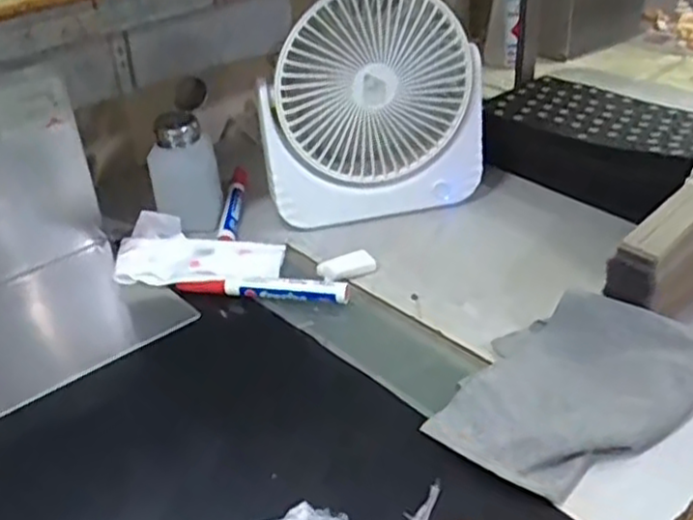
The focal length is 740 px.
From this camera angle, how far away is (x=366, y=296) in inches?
23.53

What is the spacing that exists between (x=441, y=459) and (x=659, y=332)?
177mm

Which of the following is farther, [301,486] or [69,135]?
[69,135]

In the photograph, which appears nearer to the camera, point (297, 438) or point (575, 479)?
point (575, 479)

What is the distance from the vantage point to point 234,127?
915 millimetres

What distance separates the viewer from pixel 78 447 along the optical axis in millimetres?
479

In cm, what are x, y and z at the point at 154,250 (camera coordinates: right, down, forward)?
(-17.0, -0.8, 64.8)

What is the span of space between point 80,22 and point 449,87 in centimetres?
32.7

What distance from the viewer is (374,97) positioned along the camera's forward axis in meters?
0.638

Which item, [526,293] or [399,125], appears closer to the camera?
[526,293]

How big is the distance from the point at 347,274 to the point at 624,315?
0.717 feet

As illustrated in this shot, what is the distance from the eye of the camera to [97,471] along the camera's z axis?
45.4cm

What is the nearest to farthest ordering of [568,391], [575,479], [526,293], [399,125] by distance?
[575,479], [568,391], [526,293], [399,125]

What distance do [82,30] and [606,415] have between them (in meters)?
0.399

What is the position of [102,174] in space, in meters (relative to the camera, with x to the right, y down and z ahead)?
(-0.280, -0.098, 0.846)

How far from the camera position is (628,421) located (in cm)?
44.7

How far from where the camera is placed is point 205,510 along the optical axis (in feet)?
1.386

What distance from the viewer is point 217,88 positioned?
2.809 ft

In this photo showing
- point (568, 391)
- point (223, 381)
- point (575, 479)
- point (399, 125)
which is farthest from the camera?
point (399, 125)

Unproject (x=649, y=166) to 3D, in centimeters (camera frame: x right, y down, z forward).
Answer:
(25.4, -7.8, 63.7)

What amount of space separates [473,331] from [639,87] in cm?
67.8

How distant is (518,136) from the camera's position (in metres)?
0.705

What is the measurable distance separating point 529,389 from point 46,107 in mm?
441
